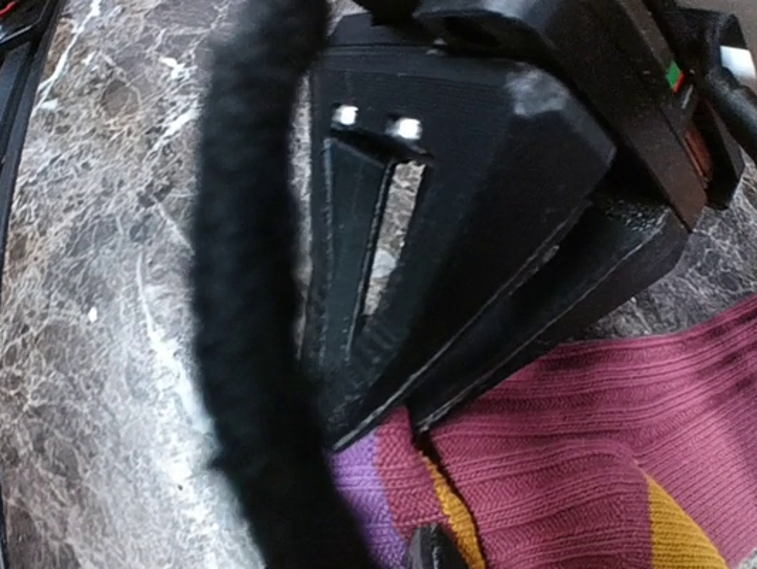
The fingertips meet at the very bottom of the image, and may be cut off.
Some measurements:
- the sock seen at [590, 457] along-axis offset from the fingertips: 1.5 cm
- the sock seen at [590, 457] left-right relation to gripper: right
